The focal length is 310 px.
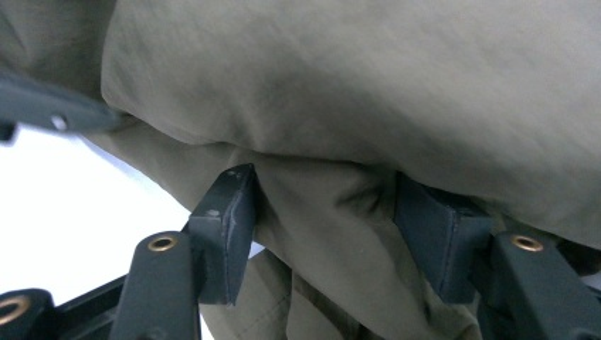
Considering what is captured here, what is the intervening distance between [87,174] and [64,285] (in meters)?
0.045

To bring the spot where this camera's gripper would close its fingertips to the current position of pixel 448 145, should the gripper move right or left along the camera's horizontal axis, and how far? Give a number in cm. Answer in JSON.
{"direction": "right", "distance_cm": 2.1}

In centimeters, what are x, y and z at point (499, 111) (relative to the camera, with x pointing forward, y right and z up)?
(6.1, 3.9, 1.2)

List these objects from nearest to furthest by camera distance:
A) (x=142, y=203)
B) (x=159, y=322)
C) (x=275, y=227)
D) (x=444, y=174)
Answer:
(x=159, y=322), (x=444, y=174), (x=275, y=227), (x=142, y=203)

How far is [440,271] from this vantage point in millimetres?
71

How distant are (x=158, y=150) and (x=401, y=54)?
9.3 centimetres

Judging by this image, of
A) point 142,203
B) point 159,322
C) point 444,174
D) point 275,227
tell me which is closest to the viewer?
point 159,322

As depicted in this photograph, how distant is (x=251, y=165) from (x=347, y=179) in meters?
0.029

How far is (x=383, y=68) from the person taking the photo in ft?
0.232

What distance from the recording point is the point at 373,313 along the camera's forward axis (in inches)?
3.36

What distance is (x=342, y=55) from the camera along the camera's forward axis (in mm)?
72

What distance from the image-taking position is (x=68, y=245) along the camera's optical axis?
0.402 feet

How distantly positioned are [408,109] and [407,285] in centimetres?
5.2

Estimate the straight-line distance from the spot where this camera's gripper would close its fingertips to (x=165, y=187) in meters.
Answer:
0.061

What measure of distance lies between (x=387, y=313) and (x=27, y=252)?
0.137 m

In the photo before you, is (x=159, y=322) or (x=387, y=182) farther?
(x=387, y=182)

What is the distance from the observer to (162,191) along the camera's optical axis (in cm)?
12.4

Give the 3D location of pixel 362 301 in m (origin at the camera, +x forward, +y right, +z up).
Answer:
(0.085, 0.017, -0.037)

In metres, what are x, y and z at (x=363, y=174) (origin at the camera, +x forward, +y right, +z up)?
(0.088, 0.018, -0.002)

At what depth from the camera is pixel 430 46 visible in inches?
2.60

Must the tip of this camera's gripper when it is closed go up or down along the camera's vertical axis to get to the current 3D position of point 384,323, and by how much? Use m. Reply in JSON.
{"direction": "down", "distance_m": 0.036}

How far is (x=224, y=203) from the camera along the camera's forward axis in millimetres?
72

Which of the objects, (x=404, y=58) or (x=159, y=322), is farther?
(x=404, y=58)

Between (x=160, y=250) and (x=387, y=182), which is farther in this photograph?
(x=387, y=182)

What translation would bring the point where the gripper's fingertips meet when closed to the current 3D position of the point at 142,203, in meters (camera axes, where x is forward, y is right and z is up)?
(0.017, -0.075, -0.008)

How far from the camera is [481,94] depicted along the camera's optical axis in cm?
6.1
